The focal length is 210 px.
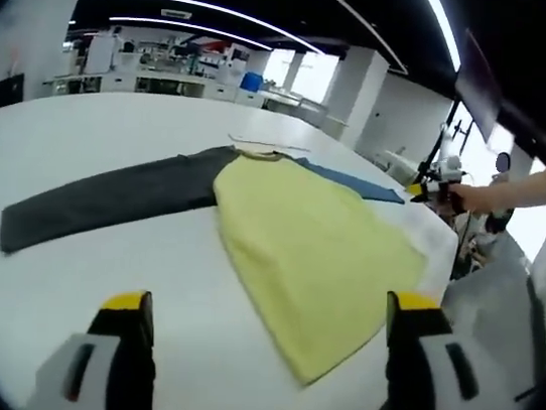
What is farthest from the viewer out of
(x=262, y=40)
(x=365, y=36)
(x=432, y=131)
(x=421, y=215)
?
(x=262, y=40)

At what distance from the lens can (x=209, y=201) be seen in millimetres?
278

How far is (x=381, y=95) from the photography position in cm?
448.9

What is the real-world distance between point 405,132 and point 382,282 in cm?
528.6

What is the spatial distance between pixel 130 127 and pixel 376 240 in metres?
0.591

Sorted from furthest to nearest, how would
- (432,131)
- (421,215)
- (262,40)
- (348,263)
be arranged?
(262,40), (432,131), (421,215), (348,263)

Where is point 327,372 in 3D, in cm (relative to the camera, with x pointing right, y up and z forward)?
(4.9, -14.5, 13.8)

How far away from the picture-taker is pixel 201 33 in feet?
15.818

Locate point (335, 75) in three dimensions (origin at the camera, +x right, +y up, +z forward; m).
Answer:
(1.763, 3.582, 4.898)

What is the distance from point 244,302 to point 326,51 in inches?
272.76

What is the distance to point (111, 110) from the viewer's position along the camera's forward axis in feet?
1.571

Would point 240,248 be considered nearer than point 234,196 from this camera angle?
Yes

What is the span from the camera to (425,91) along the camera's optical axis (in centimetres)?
356.8

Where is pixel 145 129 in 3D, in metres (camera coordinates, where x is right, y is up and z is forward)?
(-0.305, 0.182, 0.421)

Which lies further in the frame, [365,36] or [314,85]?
[314,85]

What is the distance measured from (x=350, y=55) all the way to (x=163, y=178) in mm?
5250

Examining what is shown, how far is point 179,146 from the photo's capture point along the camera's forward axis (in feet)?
1.308

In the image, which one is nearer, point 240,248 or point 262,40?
point 240,248

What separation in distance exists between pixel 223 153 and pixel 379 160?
3315mm

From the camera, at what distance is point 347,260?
27.3 centimetres

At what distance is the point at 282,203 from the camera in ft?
1.095

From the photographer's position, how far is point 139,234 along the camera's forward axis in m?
0.192

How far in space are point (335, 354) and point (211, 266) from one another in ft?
0.487
